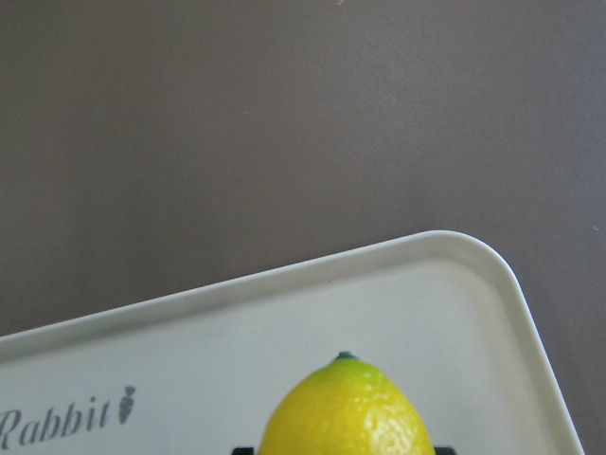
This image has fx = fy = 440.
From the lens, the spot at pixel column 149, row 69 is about 28.0cm away.
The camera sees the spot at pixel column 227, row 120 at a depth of 26.1cm.
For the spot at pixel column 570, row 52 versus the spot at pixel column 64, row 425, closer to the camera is the spot at pixel column 64, row 425.
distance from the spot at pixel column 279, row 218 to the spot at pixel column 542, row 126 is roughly 15.0cm
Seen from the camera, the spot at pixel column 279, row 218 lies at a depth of 23.8cm.
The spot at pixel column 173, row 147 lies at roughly 26.0cm from the camera.
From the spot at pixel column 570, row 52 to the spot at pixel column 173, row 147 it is 23.5cm.
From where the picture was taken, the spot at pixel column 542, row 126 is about 23.7cm away.
